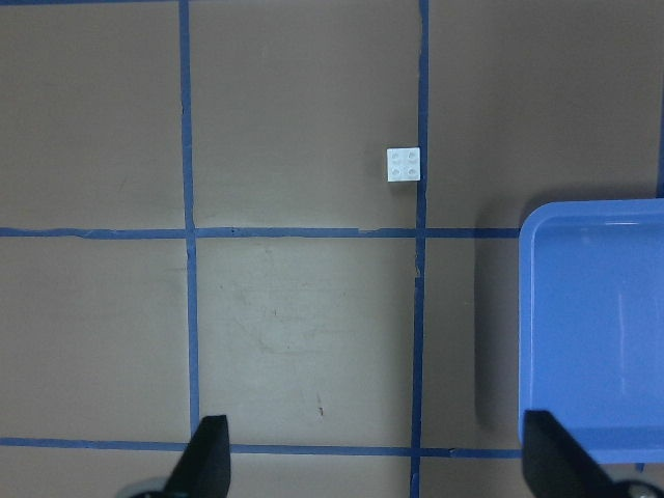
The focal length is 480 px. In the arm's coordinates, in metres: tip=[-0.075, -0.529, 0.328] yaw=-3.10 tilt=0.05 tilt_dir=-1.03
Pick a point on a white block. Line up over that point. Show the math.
White block: pixel (402, 160)
Where the gripper would land: (357, 282)
Gap right in the image ~ 0.046 m
Gap up in the image ~ 0.122 m
Image right, in the arm's axes = (cos(yaw), sin(yaw)) = (cos(-3.10), sin(-3.10)) = (-0.999, -0.042)
Image up, in the arm's axes = (-sin(yaw), cos(yaw)) = (0.042, -0.999)
Move = gap right * image right + gap up * image up = 0.046 * (-0.999, -0.042) + 0.122 * (0.042, -0.999) = (-0.041, -0.124) m
Target = tip + move = (-0.075, -0.529) + (-0.041, -0.124) = (-0.116, -0.653) m
Length of the move = sqrt((-0.041)**2 + (-0.124)**2) = 0.131 m
Lined up already (within 0.02 m)? 0.131 >= 0.02, so no
